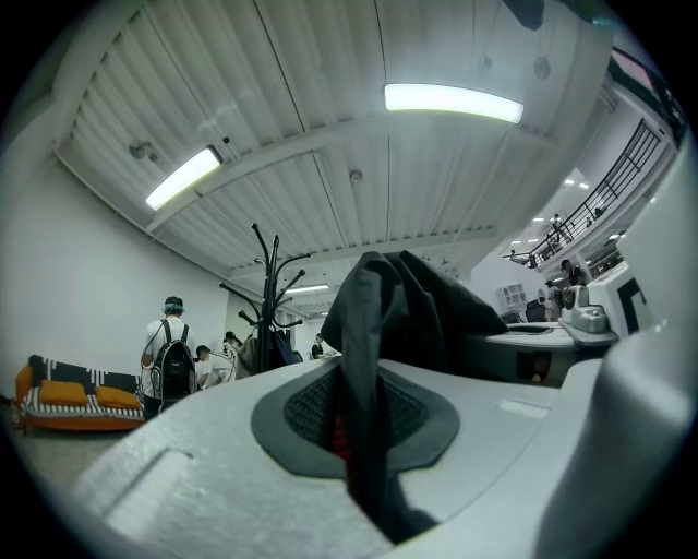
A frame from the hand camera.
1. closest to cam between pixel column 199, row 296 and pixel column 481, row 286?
pixel column 199, row 296
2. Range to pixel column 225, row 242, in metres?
2.40 meters
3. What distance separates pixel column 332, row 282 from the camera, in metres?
4.41 meters
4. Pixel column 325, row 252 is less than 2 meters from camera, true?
no
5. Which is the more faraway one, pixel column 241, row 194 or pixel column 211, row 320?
pixel column 211, row 320
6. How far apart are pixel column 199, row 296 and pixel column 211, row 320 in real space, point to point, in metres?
0.58 meters
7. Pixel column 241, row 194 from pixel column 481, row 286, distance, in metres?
5.81 meters
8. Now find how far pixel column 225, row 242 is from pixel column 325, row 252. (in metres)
1.79 meters
